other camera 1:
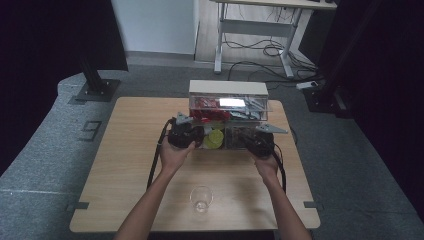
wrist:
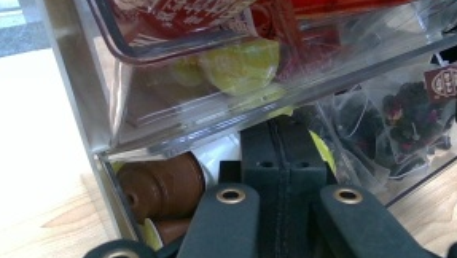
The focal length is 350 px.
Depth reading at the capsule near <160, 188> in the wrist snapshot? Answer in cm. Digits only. 18.6
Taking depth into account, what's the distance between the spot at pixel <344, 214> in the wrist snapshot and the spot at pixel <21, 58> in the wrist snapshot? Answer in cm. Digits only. 39.8
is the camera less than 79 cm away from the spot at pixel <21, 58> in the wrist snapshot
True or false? true
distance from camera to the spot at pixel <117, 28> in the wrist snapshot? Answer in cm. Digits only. 7.2
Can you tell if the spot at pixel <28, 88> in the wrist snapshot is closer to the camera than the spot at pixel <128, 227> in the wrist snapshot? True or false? false
